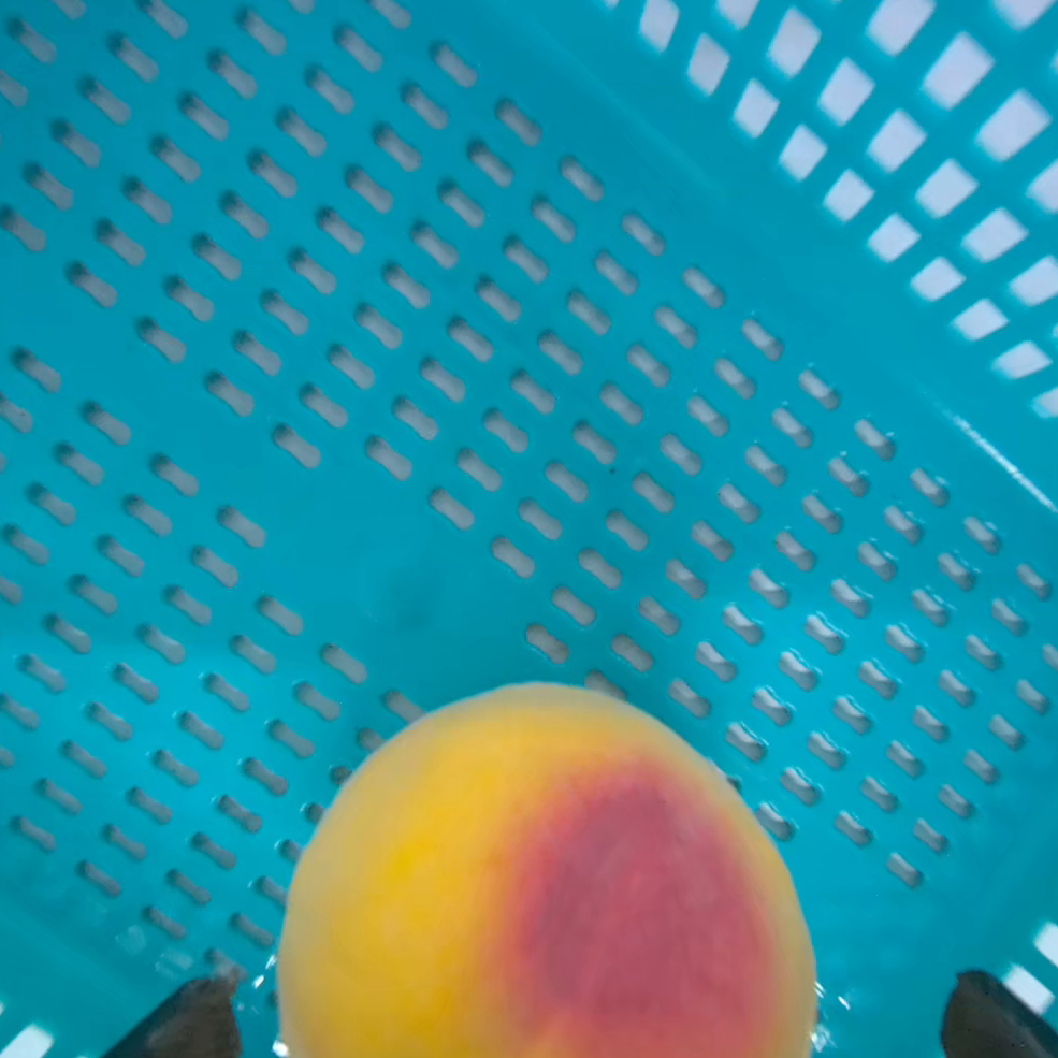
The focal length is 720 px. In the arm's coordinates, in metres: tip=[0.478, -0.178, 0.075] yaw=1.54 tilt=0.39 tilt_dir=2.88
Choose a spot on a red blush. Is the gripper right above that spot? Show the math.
Red blush: pixel (544, 954)
Going straight down, the gripper lands at: (573, 1006)
Offset right in the picture: about -0.004 m
Offset up in the picture: about 0.014 m
Picture right, in the arm's axes = (cos(yaw), sin(yaw)) = (cos(1.54), sin(1.54)) = (0.031, 1.000)
Picture up, in the arm's axes = (-sin(yaw), cos(yaw)) = (-1.000, 0.031)
Move = offset right * picture right + offset up * picture up = -0.004 * (0.031, 1.000) + 0.014 * (-1.000, 0.031) = (-0.014, -0.004) m
Target = tip + move = (0.478, -0.178) + (-0.014, -0.004) = (0.464, -0.182) m
Distance to move = sqrt((-0.014)^2 + (-0.004)^2) = 0.015 m
Lined up (within 0.02 m)? 0.015 < 0.02, so yes
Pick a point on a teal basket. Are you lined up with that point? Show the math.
Teal basket: pixel (287, 396)
Going straight down, the gripper lands at: (573, 1006)
Offset right in the picture: about -0.050 m
Offset up in the picture: about 0.083 m
Picture right, in the arm's axes = (cos(yaw), sin(yaw)) = (cos(1.54), sin(1.54)) = (0.031, 1.000)
Picture up, in the arm's axes = (-sin(yaw), cos(yaw)) = (-1.000, 0.031)
Move = offset right * picture right + offset up * picture up = -0.050 * (0.031, 1.000) + 0.083 * (-1.000, 0.031) = (-0.085, -0.047) m
Target = tip + move = (0.478, -0.178) + (-0.085, -0.047) = (0.393, -0.225) m
Distance to move = sqrt((-0.085)^2 + (-0.047)^2) = 0.097 m
Lined up (within 0.02 m)? 0.097 >= 0.02, so no
